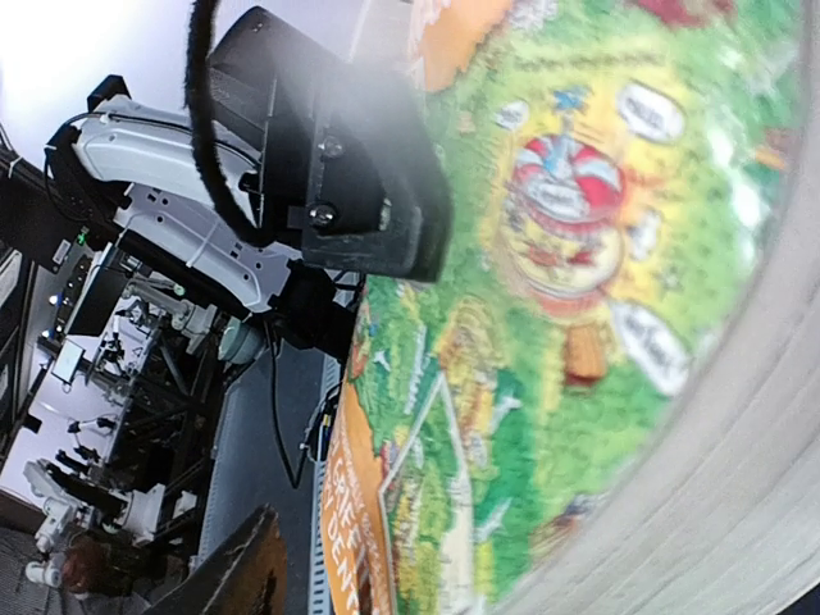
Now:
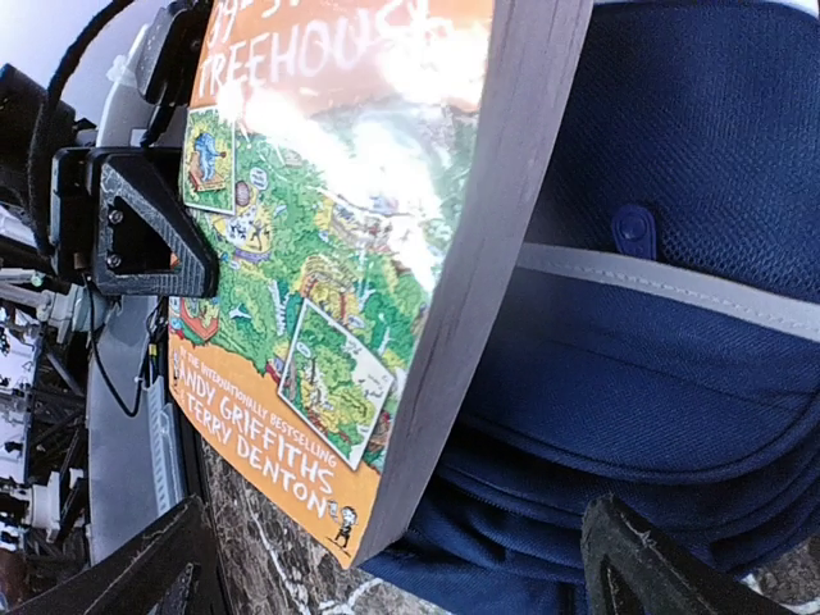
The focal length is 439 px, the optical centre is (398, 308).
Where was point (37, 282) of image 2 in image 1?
[180, 291]
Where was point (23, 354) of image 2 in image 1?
[136, 338]
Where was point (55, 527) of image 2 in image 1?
[148, 537]
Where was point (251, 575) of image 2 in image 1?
out of view
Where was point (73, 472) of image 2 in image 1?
[186, 495]
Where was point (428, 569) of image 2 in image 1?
out of view
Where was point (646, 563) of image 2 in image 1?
on the gripper
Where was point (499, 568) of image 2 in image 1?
out of view
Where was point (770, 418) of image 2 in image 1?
out of view
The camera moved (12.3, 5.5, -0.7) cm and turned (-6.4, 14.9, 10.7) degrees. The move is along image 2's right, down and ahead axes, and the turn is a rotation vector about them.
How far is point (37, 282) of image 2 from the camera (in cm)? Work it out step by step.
Same point in image 1: (180, 291)
Lens distortion: too large to triangulate
Depth by eye ~ 101.9 cm
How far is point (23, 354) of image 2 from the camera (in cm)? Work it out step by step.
Same point in image 1: (136, 338)
Lens distortion: too large to triangulate
Depth by eye ~ 264.9 cm
